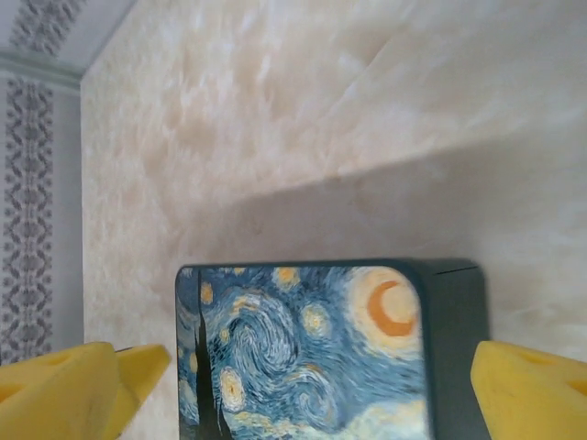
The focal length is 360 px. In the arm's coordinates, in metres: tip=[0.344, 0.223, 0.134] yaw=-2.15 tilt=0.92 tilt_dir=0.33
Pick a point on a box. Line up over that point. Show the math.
Box: pixel (312, 348)
Spot straight below the gripper: (395, 329)
Gap right in the picture ~ -0.039 m
Gap up in the picture ~ -0.015 m
Picture right, in the arm's axes = (cos(yaw), sin(yaw)) = (cos(-2.15), sin(-2.15)) = (-0.547, -0.837)
Picture up, in the arm's axes = (-sin(yaw), cos(yaw)) = (0.837, -0.547)
Move = gap right * picture right + gap up * picture up = -0.039 * (-0.547, -0.837) + (-0.015) * (0.837, -0.547) = (0.009, 0.041) m
Target = tip + move = (0.344, 0.223) + (0.009, 0.041) = (0.353, 0.264) m
Length of the move = sqrt(0.009**2 + 0.041**2) = 0.042 m
Lined up already (within 0.02 m)? 0.042 >= 0.02, so no
